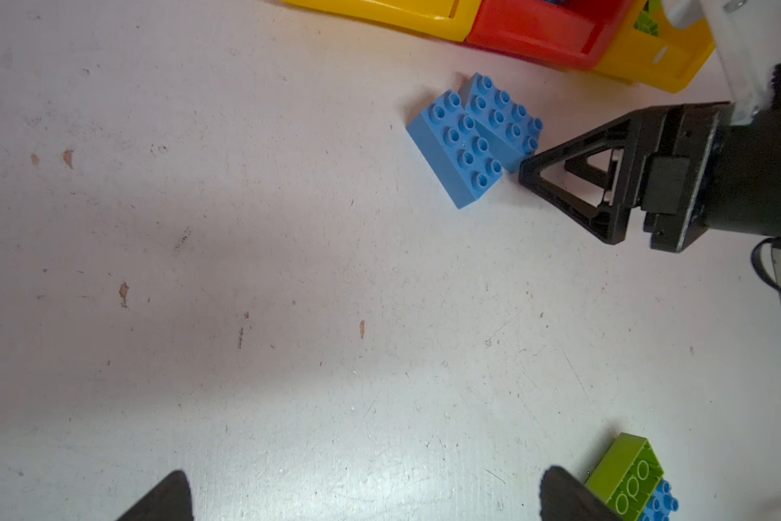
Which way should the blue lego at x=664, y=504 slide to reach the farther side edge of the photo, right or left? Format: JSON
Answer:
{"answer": "left"}
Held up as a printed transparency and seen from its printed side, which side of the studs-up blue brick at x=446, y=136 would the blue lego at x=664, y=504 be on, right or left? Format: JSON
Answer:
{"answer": "right"}
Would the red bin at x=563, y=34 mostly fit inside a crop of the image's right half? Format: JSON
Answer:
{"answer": "yes"}
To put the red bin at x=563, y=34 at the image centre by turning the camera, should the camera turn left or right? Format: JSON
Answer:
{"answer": "right"}
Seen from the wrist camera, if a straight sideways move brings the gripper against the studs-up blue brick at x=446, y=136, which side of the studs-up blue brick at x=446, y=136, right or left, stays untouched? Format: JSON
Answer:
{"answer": "right"}
